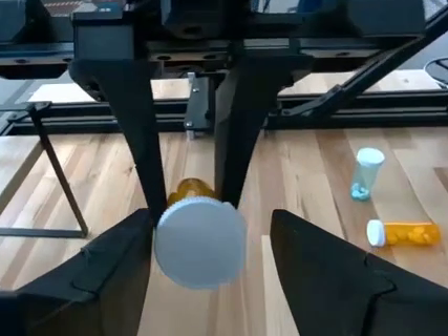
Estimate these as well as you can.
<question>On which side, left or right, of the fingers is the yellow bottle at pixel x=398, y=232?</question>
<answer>Right</answer>
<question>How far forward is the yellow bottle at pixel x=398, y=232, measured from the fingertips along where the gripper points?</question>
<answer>20.2cm</answer>
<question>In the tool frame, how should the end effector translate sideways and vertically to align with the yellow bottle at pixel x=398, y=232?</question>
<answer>20.3cm to the right, then 12.4cm down</answer>
